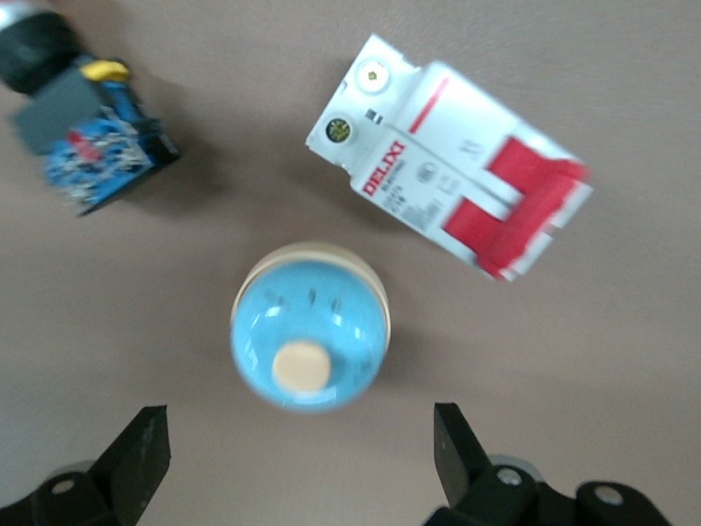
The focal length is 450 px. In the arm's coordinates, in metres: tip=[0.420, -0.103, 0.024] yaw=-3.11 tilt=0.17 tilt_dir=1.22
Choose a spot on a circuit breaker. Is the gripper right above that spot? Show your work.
Circuit breaker: at (456, 172)
Where the gripper would land: (300, 410)
Gap right in the picture ≈ 0.043 m
Gap up in the picture ≈ 0.090 m
Picture right, in the arm's axes = (cos(yaw), sin(yaw)) = (cos(-3.11), sin(-3.11)) = (-1.000, -0.032)
Picture up, in the arm's axes = (-sin(yaw), cos(yaw)) = (0.032, -1.000)
Move = gap right × picture right + gap up × picture up = 0.043 × (-1.000, -0.032) + 0.090 × (0.032, -1.000) = (-0.040, -0.091) m
Goal = tip + move = (0.420, -0.103) + (-0.040, -0.091) = (0.380, -0.194) m
Length of the move = √((-0.040)² + (-0.091)²) = 0.099 m
Lined up (within 0.02 m)? 0.099 ≥ 0.02, so no
